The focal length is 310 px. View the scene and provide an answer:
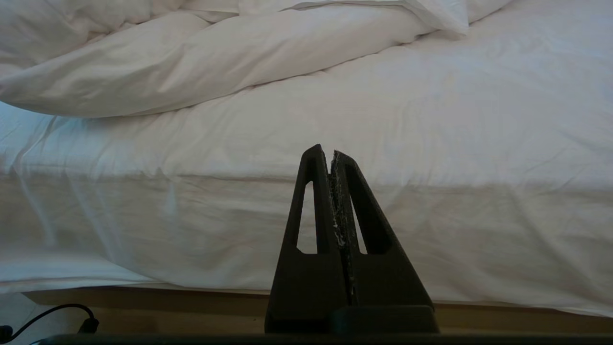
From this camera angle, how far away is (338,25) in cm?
46.7

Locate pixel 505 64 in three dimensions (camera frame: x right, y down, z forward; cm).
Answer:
(32.3, -18.0, 50.2)

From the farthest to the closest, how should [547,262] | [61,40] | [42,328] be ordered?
[42,328] > [547,262] > [61,40]

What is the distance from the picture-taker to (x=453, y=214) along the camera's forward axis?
14.90 inches

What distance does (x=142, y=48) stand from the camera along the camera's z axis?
0.35 metres

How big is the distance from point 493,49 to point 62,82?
2.090ft

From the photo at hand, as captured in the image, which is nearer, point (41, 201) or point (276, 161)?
point (276, 161)

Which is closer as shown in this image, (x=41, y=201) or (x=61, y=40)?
(x=61, y=40)

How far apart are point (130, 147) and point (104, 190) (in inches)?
2.72

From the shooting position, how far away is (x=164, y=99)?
0.37 meters

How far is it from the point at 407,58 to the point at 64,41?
1.559 feet

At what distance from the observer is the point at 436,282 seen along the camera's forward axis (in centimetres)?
44.5

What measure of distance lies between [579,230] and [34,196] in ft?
2.31

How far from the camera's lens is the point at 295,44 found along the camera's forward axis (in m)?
0.43

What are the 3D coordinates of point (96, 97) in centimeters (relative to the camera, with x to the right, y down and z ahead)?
(-22.9, -8.5, 33.5)

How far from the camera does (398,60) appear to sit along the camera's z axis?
0.51 metres

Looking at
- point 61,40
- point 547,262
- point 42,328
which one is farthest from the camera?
point 42,328

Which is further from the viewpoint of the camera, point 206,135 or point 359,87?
point 359,87

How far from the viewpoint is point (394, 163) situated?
0.36 m

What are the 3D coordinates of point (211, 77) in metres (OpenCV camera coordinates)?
(-0.119, -0.122, 0.387)

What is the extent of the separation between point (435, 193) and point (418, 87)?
6.69 inches

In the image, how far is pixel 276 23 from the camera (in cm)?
44.6

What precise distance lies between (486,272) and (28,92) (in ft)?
1.93
